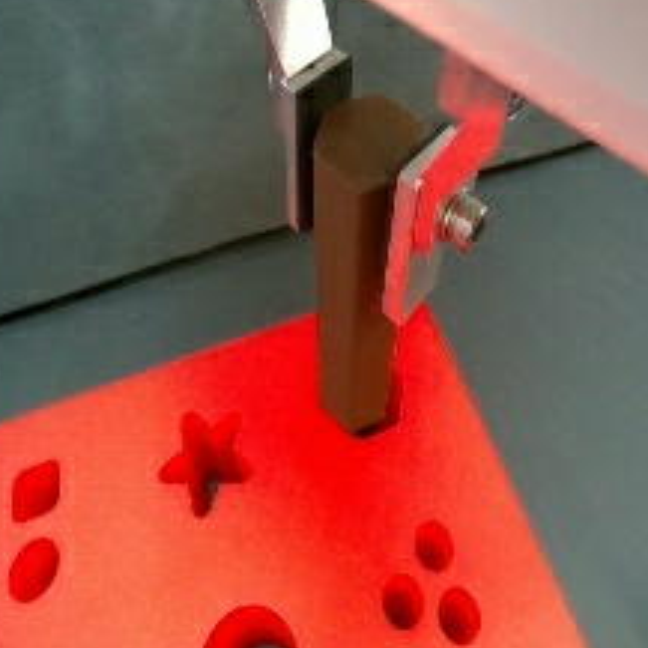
| pixel (574, 332) range from camera | 28.4 cm. |
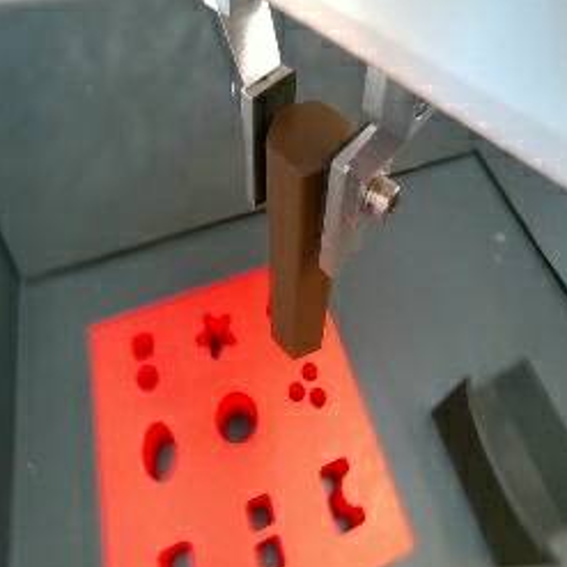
| pixel (513, 329) range from camera | 43.4 cm. |
